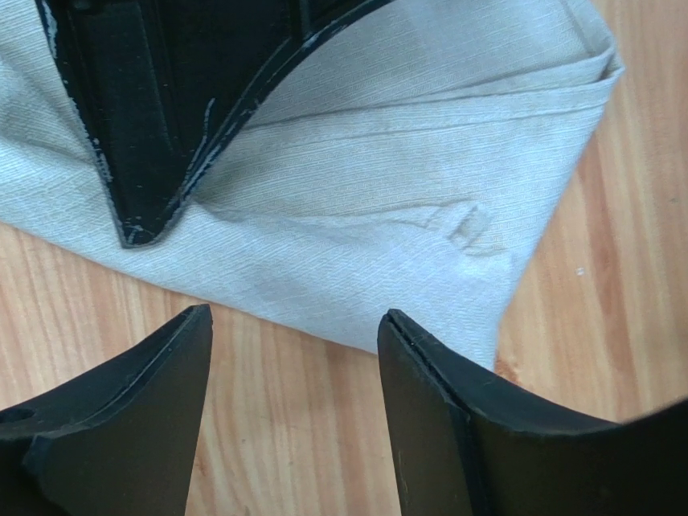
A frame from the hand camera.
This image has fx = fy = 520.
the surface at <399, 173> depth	0.215 metres
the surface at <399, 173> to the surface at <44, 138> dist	0.134 metres
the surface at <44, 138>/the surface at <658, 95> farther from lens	The surface at <658, 95>
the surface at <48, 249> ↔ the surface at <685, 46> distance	0.307 metres
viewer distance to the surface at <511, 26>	0.236 metres
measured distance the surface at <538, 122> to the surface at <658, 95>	0.077 metres
